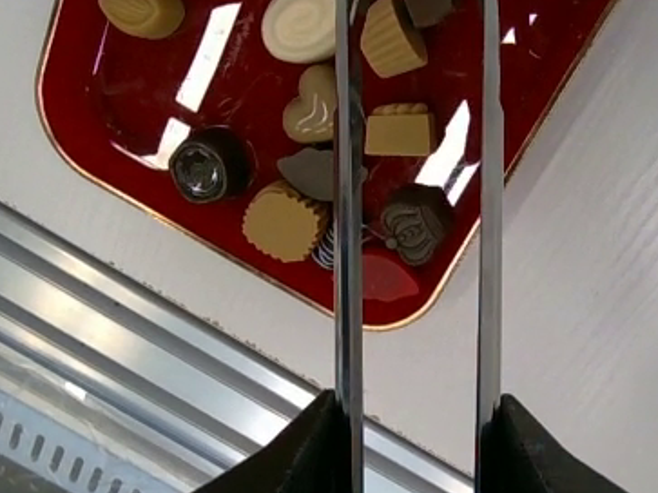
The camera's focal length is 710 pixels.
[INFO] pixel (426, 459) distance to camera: 12.2 inches.
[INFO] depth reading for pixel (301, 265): 11.0 inches.
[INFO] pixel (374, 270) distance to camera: 10.7 inches.
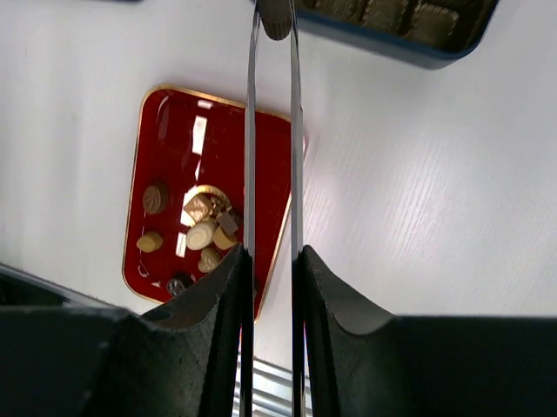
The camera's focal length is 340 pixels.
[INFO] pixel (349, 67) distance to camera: 12.1 inches.
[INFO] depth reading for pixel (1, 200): 16.5 inches.
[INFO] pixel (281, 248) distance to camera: 14.4 inches.
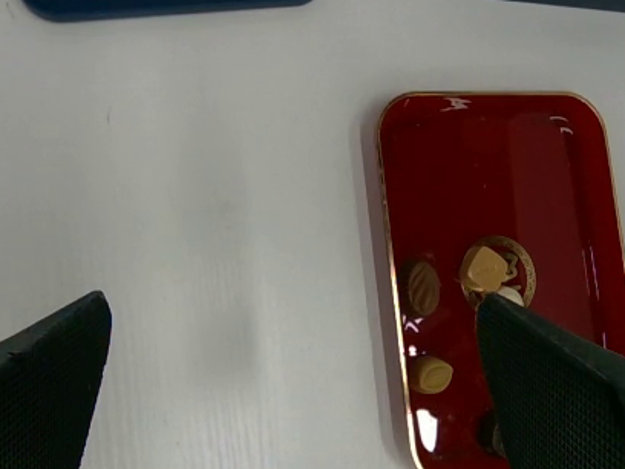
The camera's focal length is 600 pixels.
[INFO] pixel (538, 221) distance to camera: 15.9 inches.
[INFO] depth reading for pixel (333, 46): 15.1 inches.
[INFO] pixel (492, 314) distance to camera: 5.5 inches.
